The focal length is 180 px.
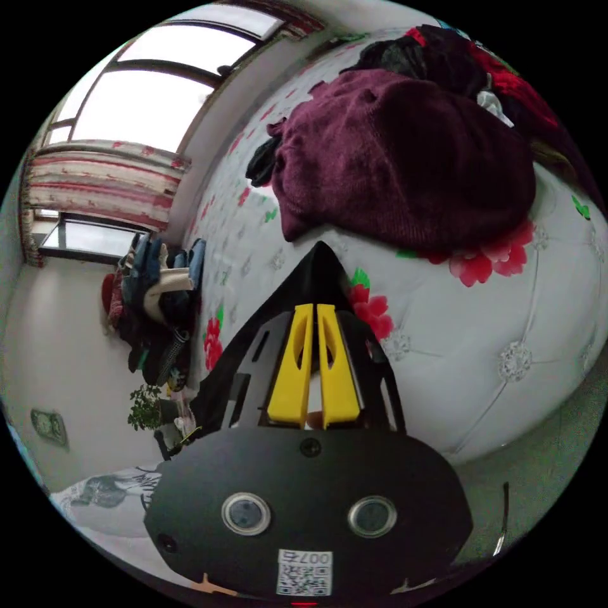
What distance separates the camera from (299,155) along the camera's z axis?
0.284 m

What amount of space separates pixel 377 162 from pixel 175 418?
6.321 ft

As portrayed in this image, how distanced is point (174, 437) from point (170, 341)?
4.209ft

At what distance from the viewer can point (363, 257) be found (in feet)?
0.760

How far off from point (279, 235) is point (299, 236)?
0.075 m

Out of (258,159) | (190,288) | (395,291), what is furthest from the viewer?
(190,288)

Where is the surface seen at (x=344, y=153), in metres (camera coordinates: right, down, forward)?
(0.059, -0.244, 0.211)

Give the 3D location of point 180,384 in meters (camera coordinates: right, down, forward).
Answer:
(-0.808, 0.474, 0.915)

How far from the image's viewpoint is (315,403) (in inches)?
9.72

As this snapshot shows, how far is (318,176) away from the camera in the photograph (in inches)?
10.20

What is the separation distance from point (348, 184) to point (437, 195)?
0.126 metres

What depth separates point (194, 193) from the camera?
1421mm

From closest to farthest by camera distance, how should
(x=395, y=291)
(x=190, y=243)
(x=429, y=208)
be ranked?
(x=429, y=208) < (x=395, y=291) < (x=190, y=243)

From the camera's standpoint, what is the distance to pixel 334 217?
0.786 feet

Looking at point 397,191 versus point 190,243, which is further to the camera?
point 190,243

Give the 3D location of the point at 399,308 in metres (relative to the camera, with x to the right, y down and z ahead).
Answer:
(0.109, -0.002, 0.194)

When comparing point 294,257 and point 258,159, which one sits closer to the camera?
point 294,257

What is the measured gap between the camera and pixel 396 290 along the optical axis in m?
0.198

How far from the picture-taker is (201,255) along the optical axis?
83.3 cm

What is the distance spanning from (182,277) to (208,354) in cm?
37.1

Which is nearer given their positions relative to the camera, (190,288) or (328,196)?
(328,196)

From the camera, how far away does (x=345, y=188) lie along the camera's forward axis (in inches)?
8.58

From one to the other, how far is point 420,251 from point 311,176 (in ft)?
0.737
